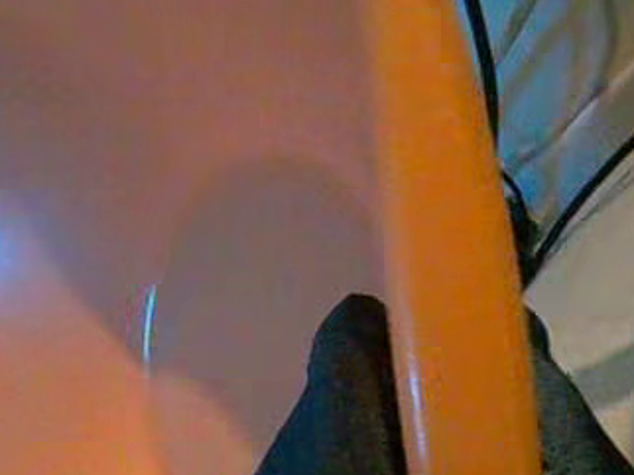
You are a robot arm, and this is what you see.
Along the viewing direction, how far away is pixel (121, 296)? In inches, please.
7.4

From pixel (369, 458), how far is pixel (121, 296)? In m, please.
0.135

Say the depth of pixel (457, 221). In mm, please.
62

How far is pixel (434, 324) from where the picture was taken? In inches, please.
2.4

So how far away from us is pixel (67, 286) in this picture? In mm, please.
195

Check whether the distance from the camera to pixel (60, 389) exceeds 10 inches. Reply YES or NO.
NO.

